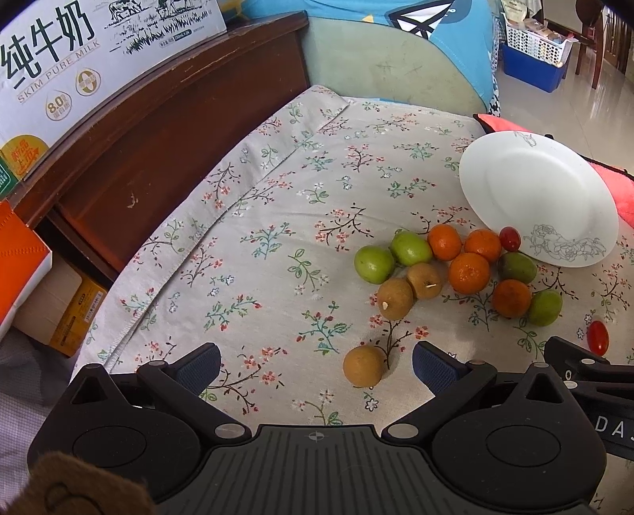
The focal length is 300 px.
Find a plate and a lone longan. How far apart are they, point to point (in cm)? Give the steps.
Plate: at (534, 194), depth ≈ 25.8 cm
Lone longan: at (364, 365), depth ≈ 18.7 cm
Offset across the image ≈ 26.0 cm
Depth offset = 25.8 − 18.7 = 7.1 cm
Distance = √(offset across the image² + depth offset²) = √(26.0² + 7.1²) = 27.0 cm
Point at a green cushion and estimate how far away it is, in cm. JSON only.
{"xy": [388, 67], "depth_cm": 38.9}
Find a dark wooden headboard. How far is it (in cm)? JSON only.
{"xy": [158, 118], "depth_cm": 25.0}
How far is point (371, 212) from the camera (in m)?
0.288
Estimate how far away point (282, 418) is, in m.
0.198
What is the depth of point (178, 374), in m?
0.099
